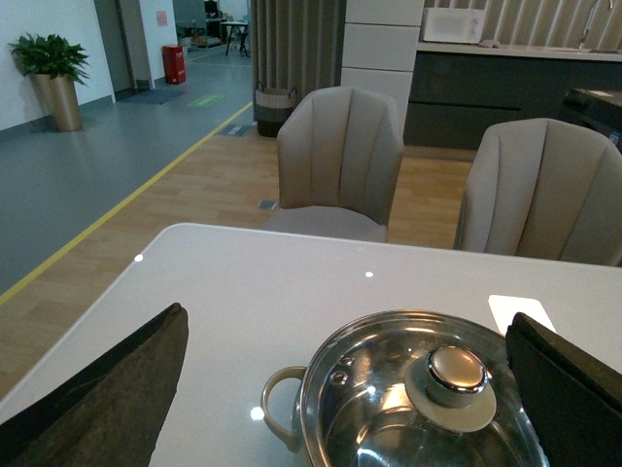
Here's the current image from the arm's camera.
What is the depth value of the spot at (320, 123) in m? Round it. Answer in a sentence.
It's about 1.41 m away.
Between the spot at (222, 319) and the spot at (149, 341), what's closest to the camera? Answer in a sentence.
The nearer one is the spot at (149, 341).
Camera distance of the spot at (595, 218) in m? Round it. Answer in a sentence.
The spot at (595, 218) sits about 1.00 m away.
How far does the spot at (27, 391) lie from the point of view of this shot in m? Round it. Tell me briefly.
Somewhere near 0.49 m.
